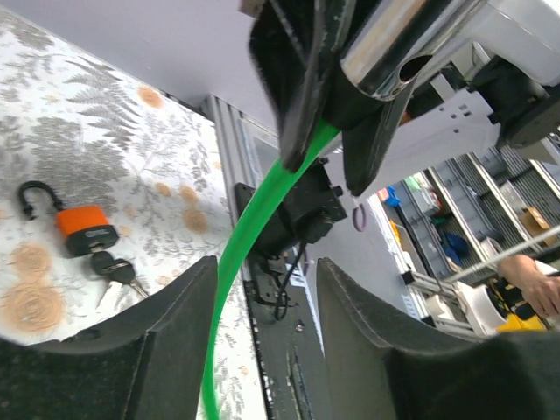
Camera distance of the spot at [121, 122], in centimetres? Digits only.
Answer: 48.9
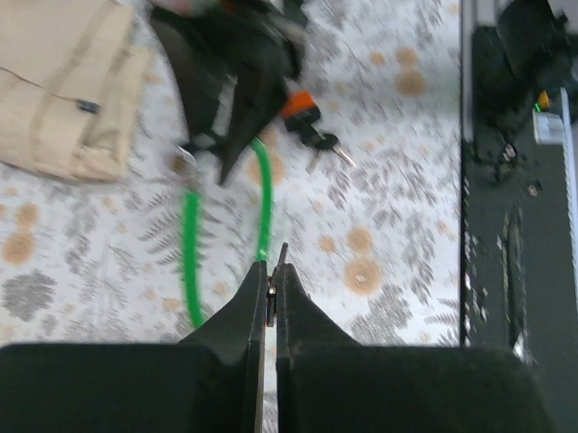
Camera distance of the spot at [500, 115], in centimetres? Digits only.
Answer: 48.0
